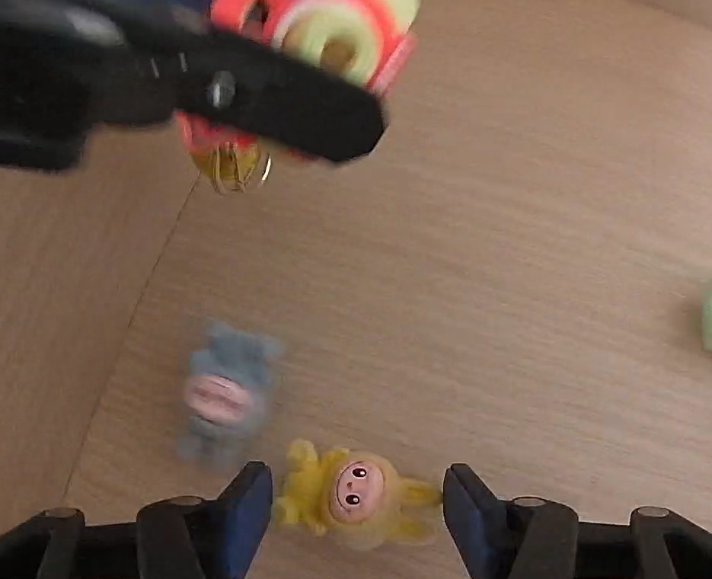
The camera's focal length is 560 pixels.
For this photo, is the yellow bunny-suit figurine at (359, 500) or the grey figurine at (225, 391) closer to the camera?
(A) the grey figurine
(B) the yellow bunny-suit figurine
B

I'm trying to figure out if the point at (353, 571) or the point at (75, 523) is closer to the camera. Which?
(A) the point at (353, 571)
(B) the point at (75, 523)
B

which is nearer, the point at (68, 574) or the point at (506, 234)
(A) the point at (506, 234)
(B) the point at (68, 574)
B

How far off is the point at (271, 356) from whoever took this picture?
(A) 18.5cm
(B) 9.0cm
(C) 38.1cm
(D) 78.2cm
A

Depth estimate for the point at (336, 437), please.
(A) 83.5cm
(B) 17.5cm
(C) 38.3cm
B

Estimate the camera's range to the point at (103, 375).
(A) 32.5cm
(B) 19.2cm
B

Estimate the distance that separates the grey figurine at (225, 391) and the yellow bunny-suit figurine at (359, 500).
(A) 11.9cm
(B) 45.0cm
(C) 6.1cm
(D) 23.1cm
C

How much distance lies between the point at (271, 356) and the point at (68, 574), point to point?
(A) 21.1cm
(B) 12.4cm
B

